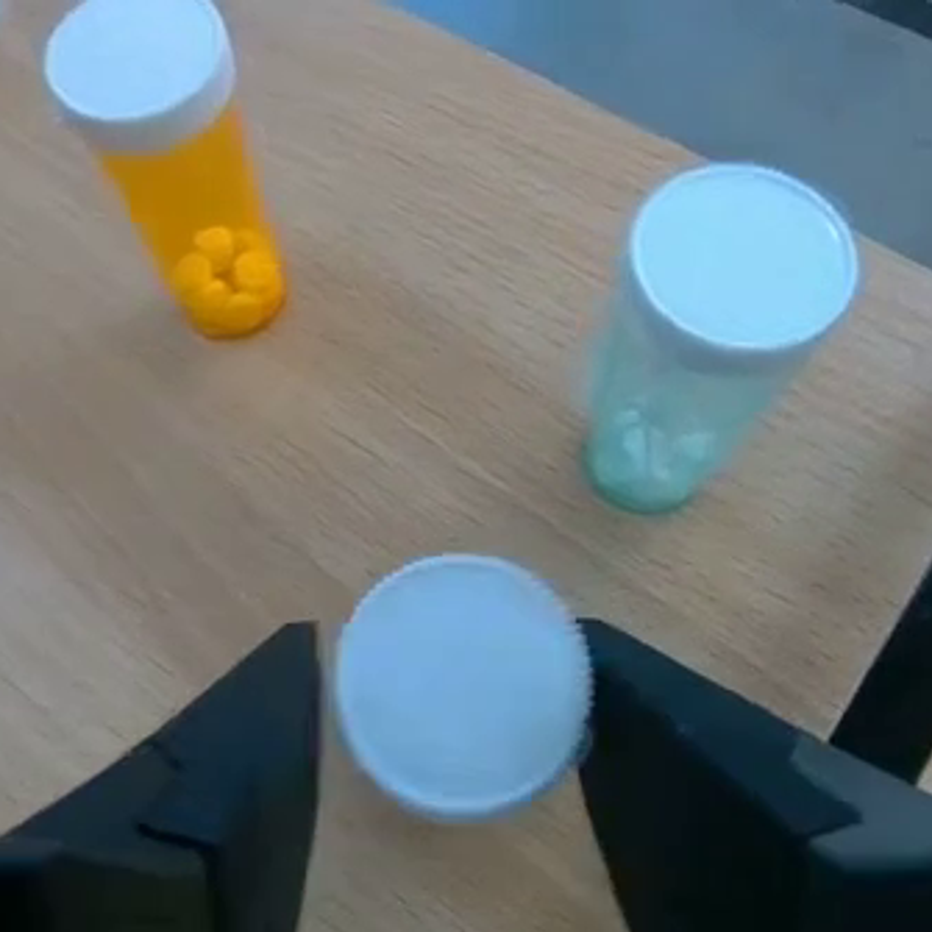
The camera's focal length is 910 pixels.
Looking at the pale green bottle near (708, 349) and the orange bottle near (165, 168), the one lying farther from the gripper's fingertips is the orange bottle.
In camera directions, the white-capped bottle near (460, 683) must be moved to the orange bottle near (165, 168) by 3.9cm to the left, 6.7cm up and 4.5cm forward.
